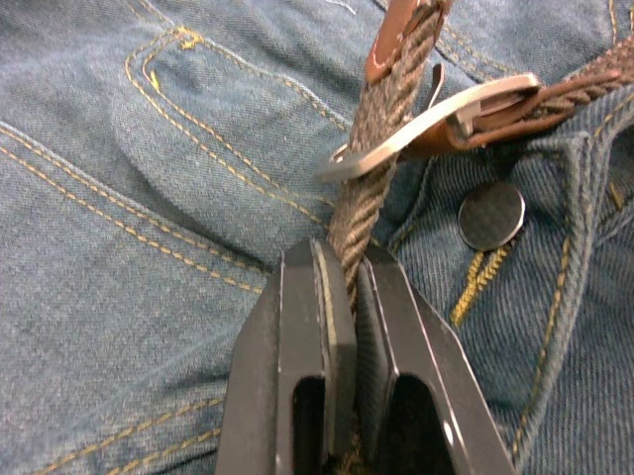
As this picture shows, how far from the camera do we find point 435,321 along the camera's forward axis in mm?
65

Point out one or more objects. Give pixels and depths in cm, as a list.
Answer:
- silver buckle (436, 113): 7.4 cm
- dark metal button (493, 216): 8.7 cm

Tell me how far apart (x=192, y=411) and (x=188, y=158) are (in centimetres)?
7.4

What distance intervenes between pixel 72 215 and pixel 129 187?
0.02m

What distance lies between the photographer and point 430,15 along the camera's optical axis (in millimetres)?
76

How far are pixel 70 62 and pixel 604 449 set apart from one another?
20.4 centimetres

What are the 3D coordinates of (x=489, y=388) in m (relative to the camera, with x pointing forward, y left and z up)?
(0.078, -0.035, -0.030)

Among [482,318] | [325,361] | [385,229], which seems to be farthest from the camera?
[385,229]

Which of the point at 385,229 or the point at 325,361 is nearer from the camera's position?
the point at 325,361

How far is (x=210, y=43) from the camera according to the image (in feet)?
0.51

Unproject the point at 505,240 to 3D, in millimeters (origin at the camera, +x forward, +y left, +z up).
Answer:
(82, -40, -1)

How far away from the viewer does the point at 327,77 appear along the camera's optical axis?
0.14 meters

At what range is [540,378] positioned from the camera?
73 mm

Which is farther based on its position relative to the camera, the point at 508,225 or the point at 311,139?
the point at 311,139

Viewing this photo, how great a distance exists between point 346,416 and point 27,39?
0.21 meters

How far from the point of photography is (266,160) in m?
0.12

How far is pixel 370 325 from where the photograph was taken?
2.58 inches

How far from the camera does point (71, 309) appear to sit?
108 mm
